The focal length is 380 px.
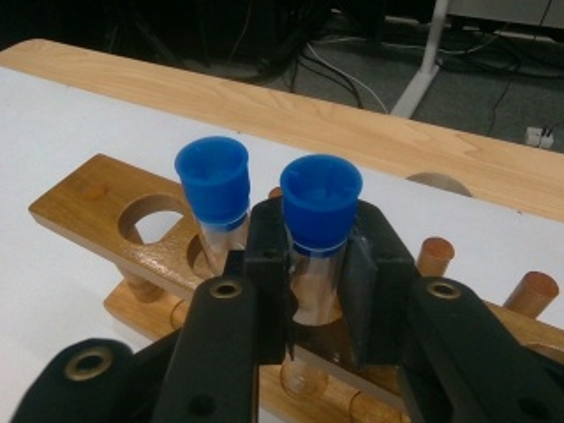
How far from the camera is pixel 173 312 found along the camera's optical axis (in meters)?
0.18

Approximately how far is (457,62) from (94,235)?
1.81 meters

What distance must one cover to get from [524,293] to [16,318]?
234mm

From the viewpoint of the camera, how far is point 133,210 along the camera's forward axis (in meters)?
0.14

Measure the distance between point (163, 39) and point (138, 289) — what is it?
4.889 ft

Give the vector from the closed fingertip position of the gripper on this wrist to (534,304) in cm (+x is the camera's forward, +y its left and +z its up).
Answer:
(0.6, -7.1, -2.2)

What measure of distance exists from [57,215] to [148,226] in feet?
0.36

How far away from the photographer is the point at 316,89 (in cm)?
155.1

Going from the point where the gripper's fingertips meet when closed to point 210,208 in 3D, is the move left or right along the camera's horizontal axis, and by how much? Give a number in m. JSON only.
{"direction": "left", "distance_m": 0.020}

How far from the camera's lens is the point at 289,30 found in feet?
5.40

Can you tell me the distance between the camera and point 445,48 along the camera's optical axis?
167.5cm

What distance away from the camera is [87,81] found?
0.42 meters

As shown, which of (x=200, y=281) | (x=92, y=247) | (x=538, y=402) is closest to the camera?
(x=538, y=402)

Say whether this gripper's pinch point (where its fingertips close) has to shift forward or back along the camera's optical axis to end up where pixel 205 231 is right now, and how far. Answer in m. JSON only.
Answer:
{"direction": "back", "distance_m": 0.032}

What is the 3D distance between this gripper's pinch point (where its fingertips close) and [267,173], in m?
0.16

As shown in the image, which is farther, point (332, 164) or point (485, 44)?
point (485, 44)

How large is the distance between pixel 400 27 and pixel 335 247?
209.8 centimetres

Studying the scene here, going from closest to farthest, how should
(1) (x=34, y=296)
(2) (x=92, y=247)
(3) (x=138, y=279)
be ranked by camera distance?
(2) (x=92, y=247) → (3) (x=138, y=279) → (1) (x=34, y=296)

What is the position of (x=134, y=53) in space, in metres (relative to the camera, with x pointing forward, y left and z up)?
(1.409, 0.548, 0.588)

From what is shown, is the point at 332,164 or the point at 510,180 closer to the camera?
the point at 332,164

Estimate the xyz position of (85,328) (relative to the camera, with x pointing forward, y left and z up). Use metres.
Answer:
(0.195, 0.101, -0.061)

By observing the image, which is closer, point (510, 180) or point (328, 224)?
point (328, 224)

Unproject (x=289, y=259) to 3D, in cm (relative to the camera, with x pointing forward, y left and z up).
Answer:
(7.7, -0.2, -1.0)

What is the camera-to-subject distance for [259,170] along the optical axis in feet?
0.89

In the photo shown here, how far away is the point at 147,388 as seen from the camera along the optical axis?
0.199ft

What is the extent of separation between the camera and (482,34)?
5.702ft

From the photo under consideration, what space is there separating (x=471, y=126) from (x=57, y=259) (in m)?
1.38
